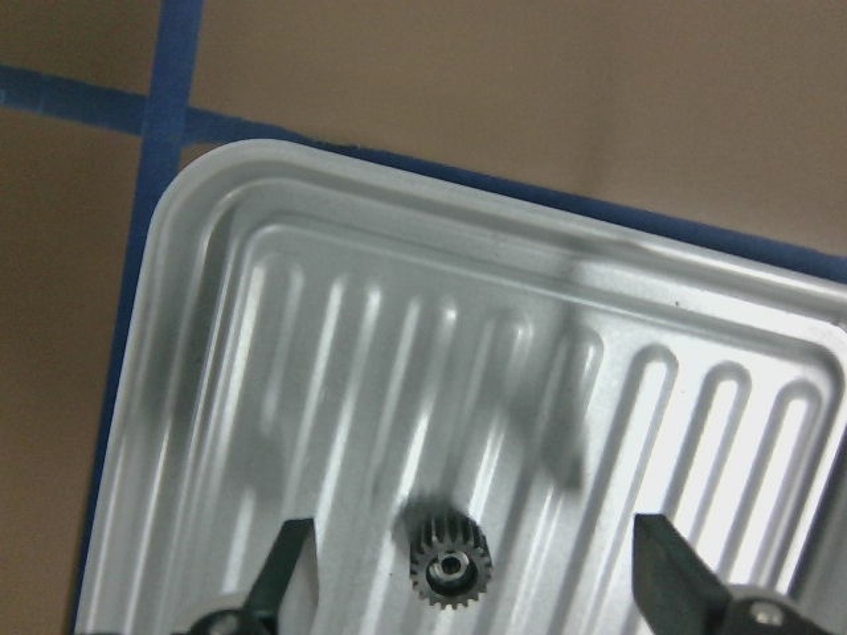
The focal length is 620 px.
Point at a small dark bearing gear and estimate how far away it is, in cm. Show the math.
Pixel: (451, 558)
Edge pixels: (410, 561), (491, 561)
Size in the image = 491 - 410 = 81 px
Actual size ≈ 2.1 cm
Depth = focal length × actual size / size in the image = 620 × 2.1 / 81 = 16.1 cm
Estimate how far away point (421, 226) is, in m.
0.154
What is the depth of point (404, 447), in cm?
16.4
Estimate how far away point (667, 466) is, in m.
0.165
